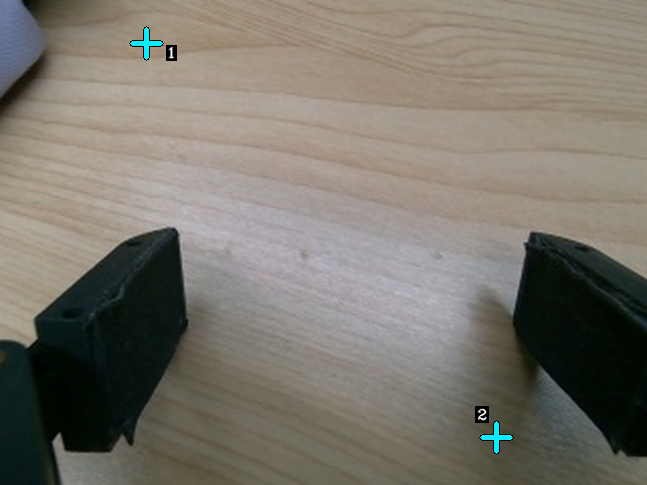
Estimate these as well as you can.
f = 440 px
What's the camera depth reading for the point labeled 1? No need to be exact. 14 cm
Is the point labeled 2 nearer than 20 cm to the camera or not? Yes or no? Yes
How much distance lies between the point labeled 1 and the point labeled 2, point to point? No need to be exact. 15 cm
